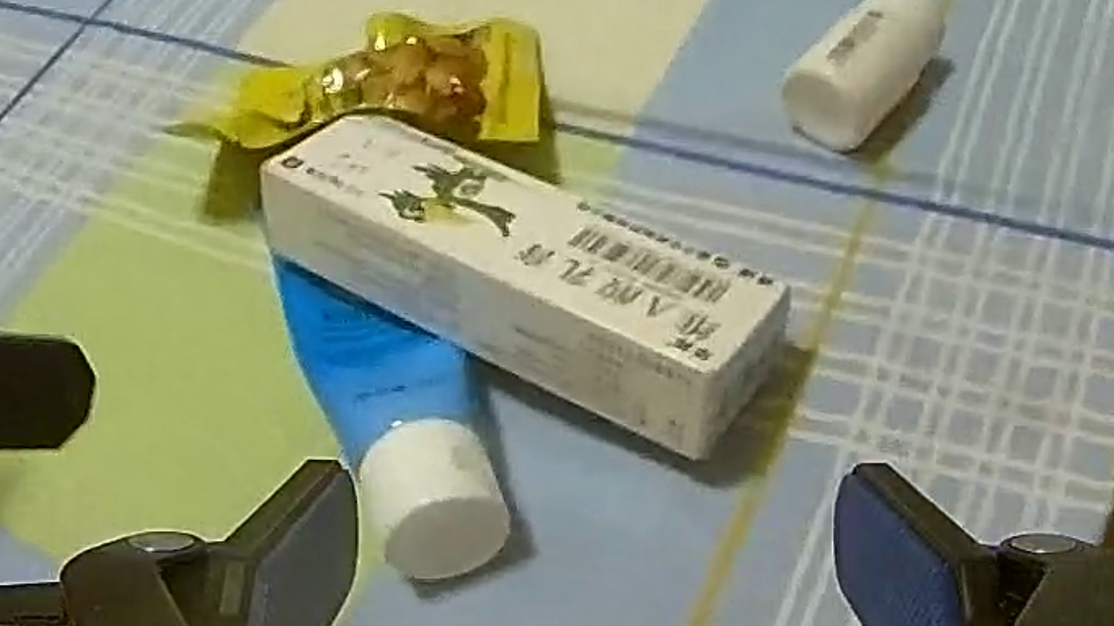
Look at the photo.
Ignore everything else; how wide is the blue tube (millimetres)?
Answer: About 33 mm.
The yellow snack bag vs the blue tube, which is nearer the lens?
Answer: The blue tube.
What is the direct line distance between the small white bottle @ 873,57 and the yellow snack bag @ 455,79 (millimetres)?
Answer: About 115 mm.
